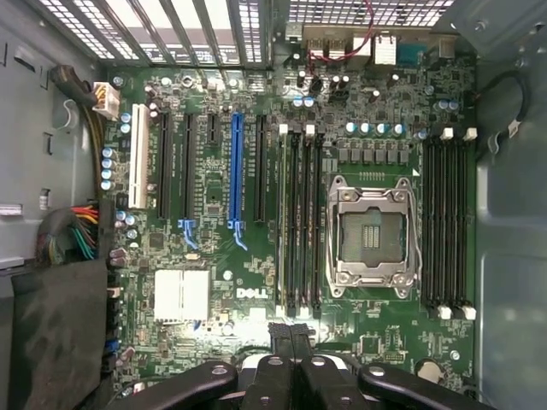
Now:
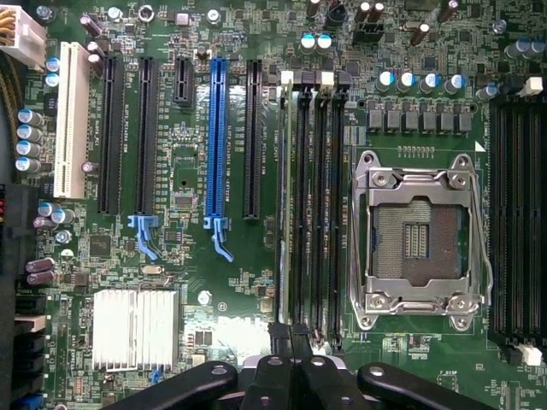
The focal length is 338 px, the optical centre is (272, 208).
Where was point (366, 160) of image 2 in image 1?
[337, 182]
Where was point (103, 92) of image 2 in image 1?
[159, 136]
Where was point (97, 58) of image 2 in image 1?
[155, 114]
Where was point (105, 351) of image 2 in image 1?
[163, 311]
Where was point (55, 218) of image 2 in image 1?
[128, 221]
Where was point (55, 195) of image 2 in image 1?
[130, 206]
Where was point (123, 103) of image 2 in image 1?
[172, 143]
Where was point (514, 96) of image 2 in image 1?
[436, 139]
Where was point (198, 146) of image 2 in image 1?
[223, 172]
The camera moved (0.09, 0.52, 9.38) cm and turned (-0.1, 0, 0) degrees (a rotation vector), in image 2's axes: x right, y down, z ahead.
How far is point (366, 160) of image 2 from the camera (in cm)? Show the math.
Match in image 1: (337, 182)
Lens distortion: small
With the camera's turn undone = (337, 182) rotated by (0.1, 0, 0) degrees = (337, 181)
Shift in x = 337 - 366 = -29 px
Pixels from centre = 337 - 272 = 65 px
Depth = (focal length × move right - pixels from centre × move ahead) / shift = (338 × 0.09 - 65 × 9.38) / (-29) = (30.42 - 609.7) / (-29) = -579.28 / (-29) = 20.0 cm
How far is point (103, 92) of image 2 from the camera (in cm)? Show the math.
Match in image 1: (159, 136)
Lens distortion: small
With the camera's turn undone = (159, 136) rotated by (0.1, 0, 0) degrees = (159, 135)
Shift in x = 159 - 103 = 56 px
Pixels from centre = 159 - 272 = -113 px
Depth = (focal length × move right - pixels from centre × move ahead) / shift = (338 × 0.09 - (-113) × 9.38) / 56 = (30.42 - (-1059.94)) / 56 = 1090.36 / 56 = 19.5 cm
